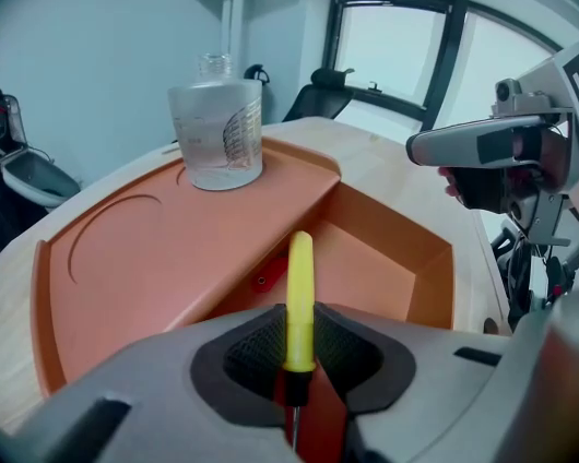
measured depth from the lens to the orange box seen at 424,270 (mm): 141
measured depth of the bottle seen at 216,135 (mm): 88
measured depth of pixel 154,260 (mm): 75
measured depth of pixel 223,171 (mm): 108
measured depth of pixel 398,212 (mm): 131
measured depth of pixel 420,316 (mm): 109
